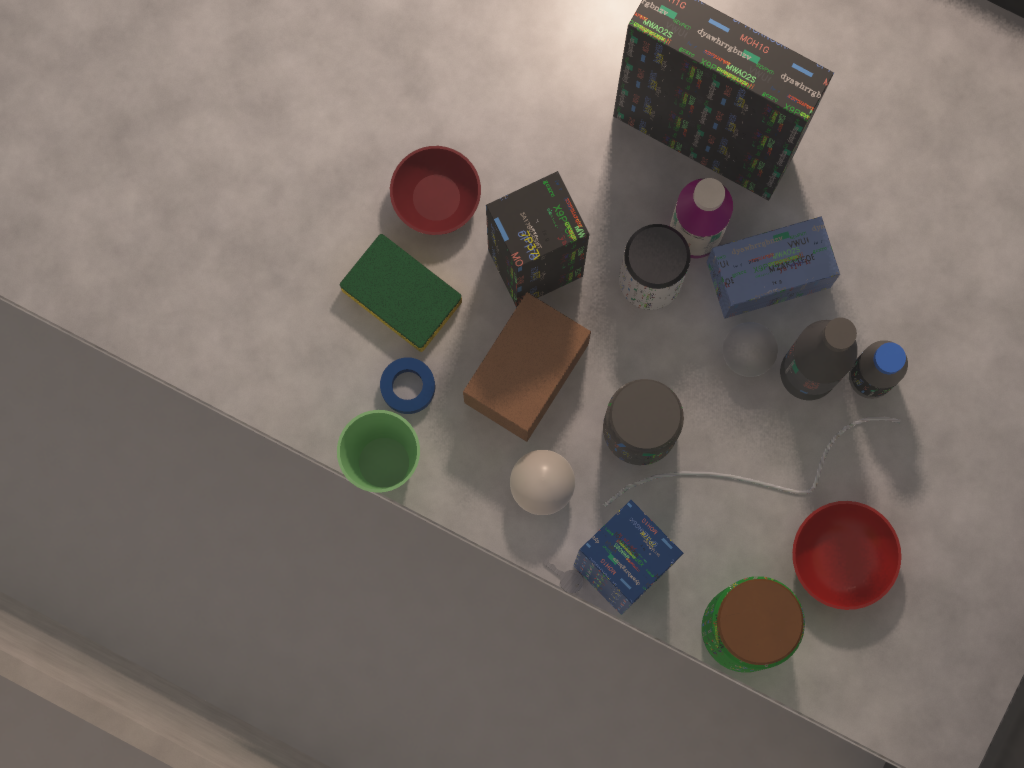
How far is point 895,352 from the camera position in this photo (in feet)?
7.27

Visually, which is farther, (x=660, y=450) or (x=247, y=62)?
(x=247, y=62)

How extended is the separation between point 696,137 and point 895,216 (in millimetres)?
240

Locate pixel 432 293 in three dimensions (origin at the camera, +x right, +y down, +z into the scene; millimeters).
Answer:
(-82, -94, 2319)

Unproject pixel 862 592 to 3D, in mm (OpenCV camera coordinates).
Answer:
(358, 213, 2290)

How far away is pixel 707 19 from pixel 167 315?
2.173ft

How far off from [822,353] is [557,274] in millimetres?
290

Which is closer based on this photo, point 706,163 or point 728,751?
point 706,163

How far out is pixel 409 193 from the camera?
2358 mm

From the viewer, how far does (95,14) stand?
2.40 meters

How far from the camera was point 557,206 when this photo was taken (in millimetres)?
2152

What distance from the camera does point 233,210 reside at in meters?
2.36

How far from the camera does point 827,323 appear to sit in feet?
7.16

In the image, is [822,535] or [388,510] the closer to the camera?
[822,535]

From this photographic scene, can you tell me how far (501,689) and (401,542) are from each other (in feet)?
0.77

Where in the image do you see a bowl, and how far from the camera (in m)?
(435, 190), 2.362 m

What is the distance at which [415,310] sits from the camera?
2316mm

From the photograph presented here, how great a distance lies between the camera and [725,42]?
6.781 feet
